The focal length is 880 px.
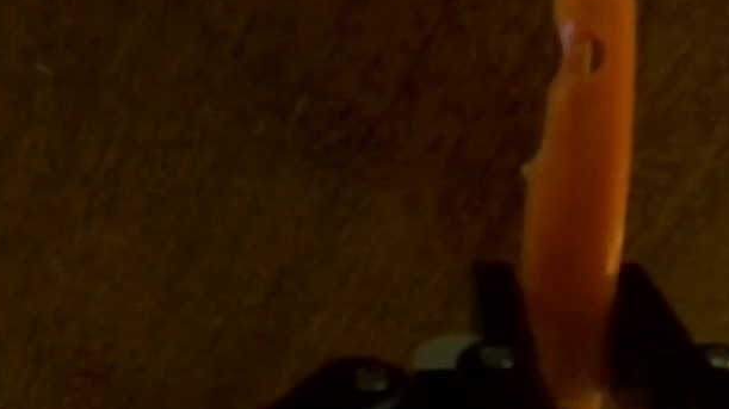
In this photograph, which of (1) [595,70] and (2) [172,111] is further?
(2) [172,111]

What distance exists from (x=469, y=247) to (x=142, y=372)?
0.273 ft

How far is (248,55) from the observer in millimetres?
181

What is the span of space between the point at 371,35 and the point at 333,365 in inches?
3.20

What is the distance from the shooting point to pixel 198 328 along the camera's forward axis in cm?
20.5

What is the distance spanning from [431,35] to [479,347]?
0.248ft

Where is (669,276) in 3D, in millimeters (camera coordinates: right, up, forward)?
(71, -17, 201)

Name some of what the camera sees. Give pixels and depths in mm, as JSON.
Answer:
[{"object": "orange handle", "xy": [587, 166], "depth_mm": 149}]

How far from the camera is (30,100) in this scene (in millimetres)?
184

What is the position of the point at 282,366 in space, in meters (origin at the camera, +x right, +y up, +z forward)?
(-0.020, -0.039, 0.209)

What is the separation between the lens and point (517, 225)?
196 mm

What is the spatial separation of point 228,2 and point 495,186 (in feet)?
0.224

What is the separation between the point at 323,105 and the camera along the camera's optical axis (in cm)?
18.5

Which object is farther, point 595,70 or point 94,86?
point 94,86

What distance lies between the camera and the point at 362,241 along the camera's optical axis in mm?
197

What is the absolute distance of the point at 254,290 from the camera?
0.201 metres

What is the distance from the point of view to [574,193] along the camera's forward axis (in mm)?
150
